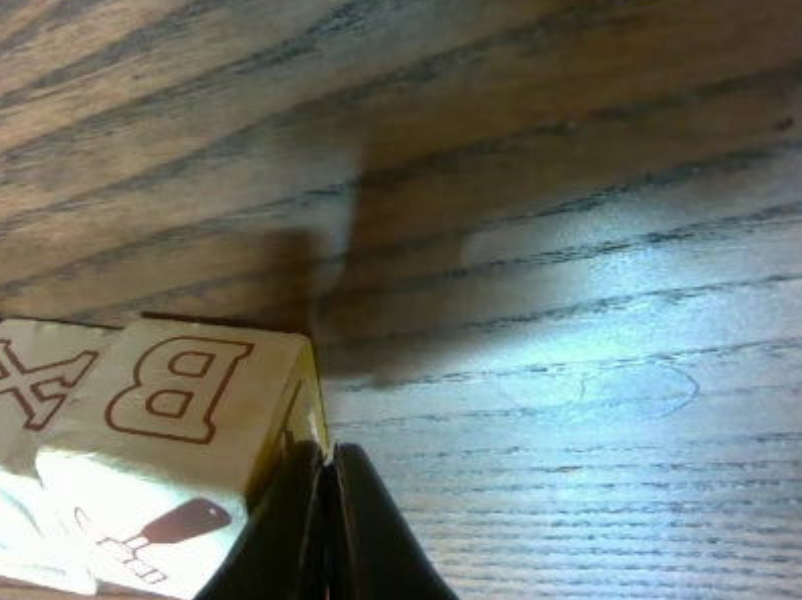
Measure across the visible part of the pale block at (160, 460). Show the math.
Actual span ≈ 3.9 cm
Endpoints: (83, 550), (271, 333)
Apparent span = √((271 - 83)² + (550 - 333)²) = 287 px
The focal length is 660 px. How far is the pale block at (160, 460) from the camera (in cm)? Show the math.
Depth = focal length · actual span / apparent span = 660 · 3.9 / 287 = 9.0 cm
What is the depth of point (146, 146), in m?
0.091
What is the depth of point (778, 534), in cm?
10.0
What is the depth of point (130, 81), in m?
0.086
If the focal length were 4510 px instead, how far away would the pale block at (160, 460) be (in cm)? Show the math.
Depth = focal length · actual span / apparent span = 4510 · 3.9 / 287 = 61.3 cm
